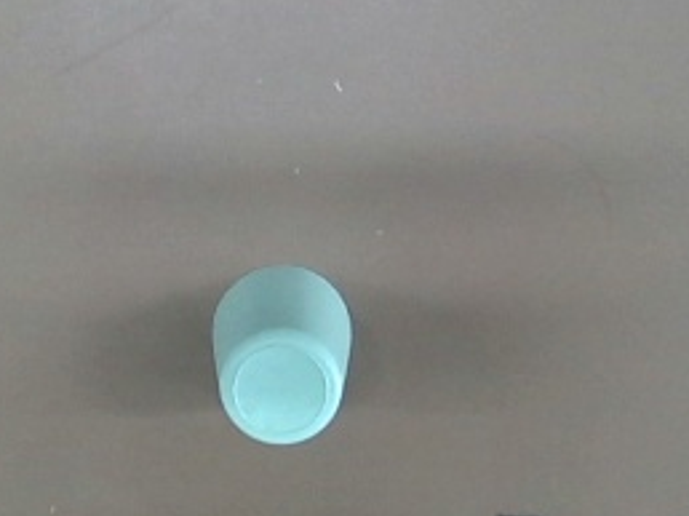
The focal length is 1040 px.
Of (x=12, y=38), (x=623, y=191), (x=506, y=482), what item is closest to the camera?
(x=12, y=38)

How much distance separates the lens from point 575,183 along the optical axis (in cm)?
54.9

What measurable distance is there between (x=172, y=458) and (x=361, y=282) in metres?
0.144

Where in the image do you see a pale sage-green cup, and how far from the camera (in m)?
(284, 356), 0.472 m

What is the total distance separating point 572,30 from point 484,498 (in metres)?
0.258

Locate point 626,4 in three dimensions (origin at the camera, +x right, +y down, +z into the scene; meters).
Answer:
(0.143, -0.130, 0.528)

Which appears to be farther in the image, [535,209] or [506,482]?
[506,482]

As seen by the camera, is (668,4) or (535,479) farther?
(535,479)

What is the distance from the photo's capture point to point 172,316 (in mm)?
556

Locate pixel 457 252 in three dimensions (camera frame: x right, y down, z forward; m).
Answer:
(0.059, -0.004, 0.556)

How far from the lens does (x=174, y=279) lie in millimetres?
551

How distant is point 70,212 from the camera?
539mm

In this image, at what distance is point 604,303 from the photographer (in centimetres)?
56.6

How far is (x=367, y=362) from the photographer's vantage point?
568 mm

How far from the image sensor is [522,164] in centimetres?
54.5

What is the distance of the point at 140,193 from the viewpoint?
0.539m

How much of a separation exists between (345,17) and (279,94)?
52 mm

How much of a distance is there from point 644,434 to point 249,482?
0.218 m
